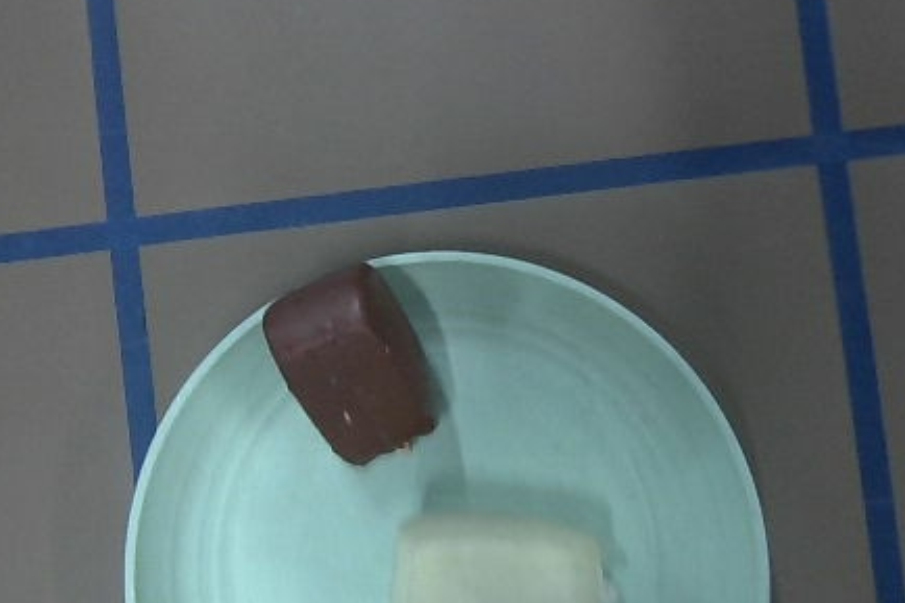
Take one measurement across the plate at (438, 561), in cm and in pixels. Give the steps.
Actual size ≈ 19.8 cm
Edges: (126, 561), (766, 561)
Size in the image = 766 − 126 = 640 px
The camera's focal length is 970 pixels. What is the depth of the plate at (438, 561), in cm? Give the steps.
Depth = focal length × actual size / size in the image = 970 × 19.8 / 640 = 30.0 cm
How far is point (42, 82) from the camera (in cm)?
33.2
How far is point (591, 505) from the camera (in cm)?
31.9
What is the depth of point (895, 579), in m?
0.32
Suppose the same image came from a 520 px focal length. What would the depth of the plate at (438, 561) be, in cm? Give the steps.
Depth = focal length × actual size / size in the image = 520 × 19.8 / 640 = 16.1 cm
